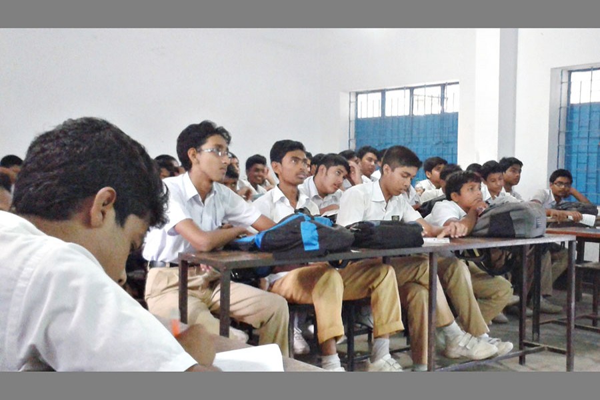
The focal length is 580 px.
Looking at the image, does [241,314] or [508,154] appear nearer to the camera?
[241,314]

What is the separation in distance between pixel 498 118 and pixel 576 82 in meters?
0.87

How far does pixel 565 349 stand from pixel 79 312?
334 centimetres

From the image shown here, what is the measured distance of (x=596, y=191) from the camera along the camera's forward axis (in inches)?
238

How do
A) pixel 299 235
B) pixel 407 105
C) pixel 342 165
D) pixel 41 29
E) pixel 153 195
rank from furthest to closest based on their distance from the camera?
1. pixel 407 105
2. pixel 41 29
3. pixel 342 165
4. pixel 299 235
5. pixel 153 195

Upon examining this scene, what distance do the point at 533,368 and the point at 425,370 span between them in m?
0.79

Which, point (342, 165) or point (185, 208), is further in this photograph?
point (342, 165)

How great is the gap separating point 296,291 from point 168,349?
2.01 metres

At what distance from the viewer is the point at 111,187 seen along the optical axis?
32.7 inches

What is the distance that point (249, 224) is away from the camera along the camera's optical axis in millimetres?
2912

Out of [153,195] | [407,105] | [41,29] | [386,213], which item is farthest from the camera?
[407,105]

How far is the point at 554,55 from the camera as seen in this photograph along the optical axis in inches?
242

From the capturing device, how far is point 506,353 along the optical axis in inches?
126

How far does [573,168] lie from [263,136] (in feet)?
12.3

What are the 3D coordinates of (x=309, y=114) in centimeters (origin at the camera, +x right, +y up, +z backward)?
(14, 120, -817)

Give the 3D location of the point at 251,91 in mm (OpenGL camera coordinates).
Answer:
(-628, 1416, -7582)

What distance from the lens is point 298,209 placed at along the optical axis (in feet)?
10.4

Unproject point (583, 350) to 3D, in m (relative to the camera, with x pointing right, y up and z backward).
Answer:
(1.75, -0.93, -3.61)

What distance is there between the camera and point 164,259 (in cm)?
262

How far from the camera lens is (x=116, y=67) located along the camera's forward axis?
6.35 meters

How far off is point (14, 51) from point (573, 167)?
5801mm

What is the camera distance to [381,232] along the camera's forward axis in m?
2.58

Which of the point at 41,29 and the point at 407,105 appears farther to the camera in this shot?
the point at 407,105
